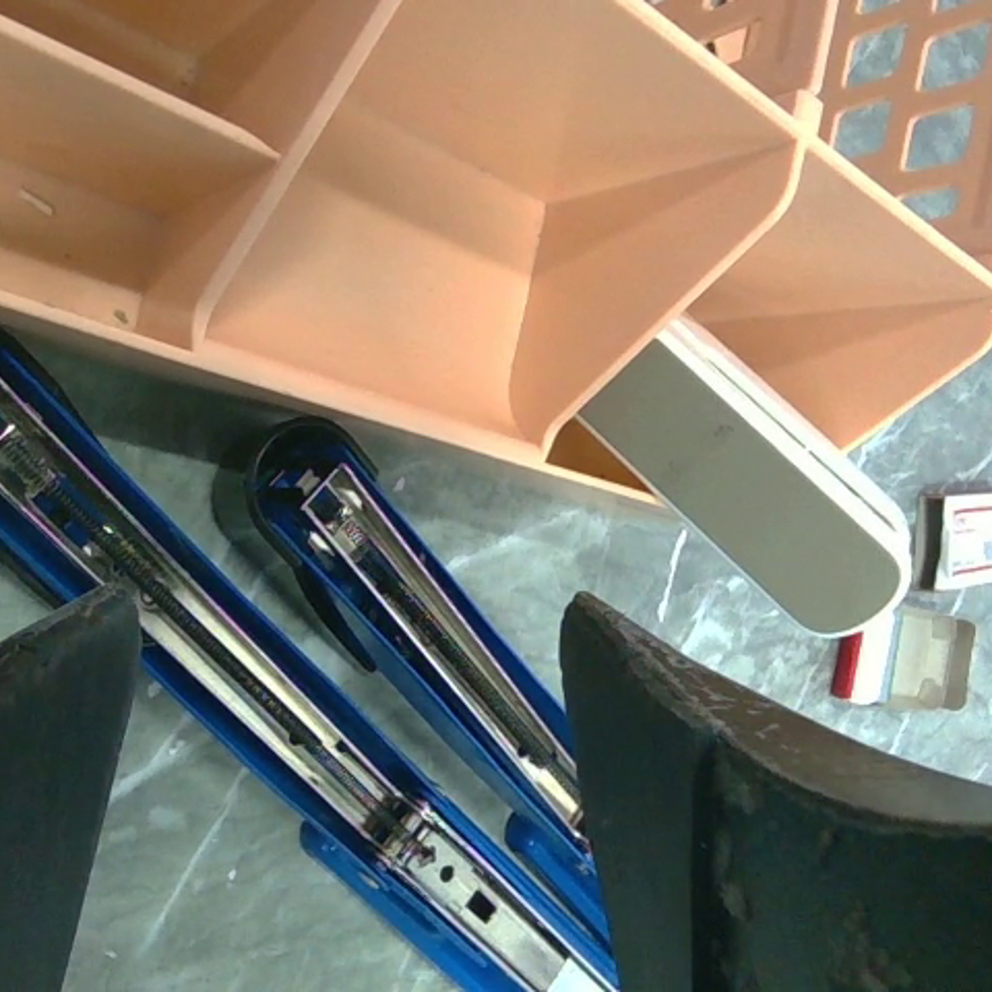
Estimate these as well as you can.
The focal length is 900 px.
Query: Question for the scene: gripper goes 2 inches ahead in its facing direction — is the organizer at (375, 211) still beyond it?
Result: Yes.
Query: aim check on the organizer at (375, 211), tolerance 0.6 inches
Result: No.
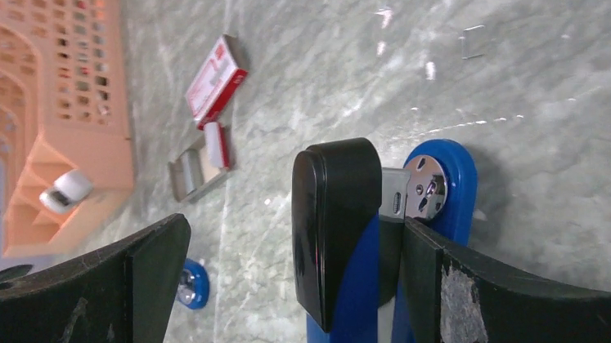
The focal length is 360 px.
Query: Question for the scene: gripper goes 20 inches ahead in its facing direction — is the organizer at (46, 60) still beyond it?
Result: No.
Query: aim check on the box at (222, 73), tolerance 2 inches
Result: No.
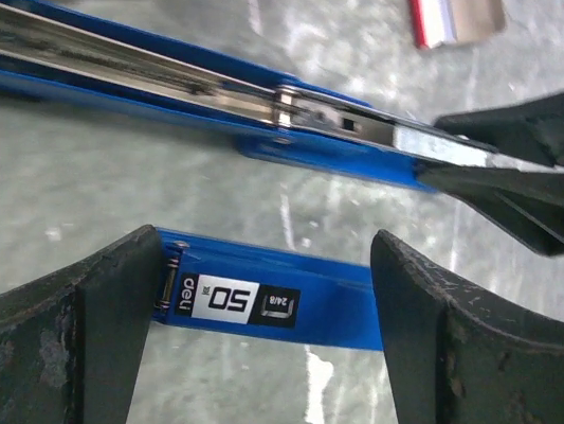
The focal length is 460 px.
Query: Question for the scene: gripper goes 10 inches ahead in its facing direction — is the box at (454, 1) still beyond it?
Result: No.
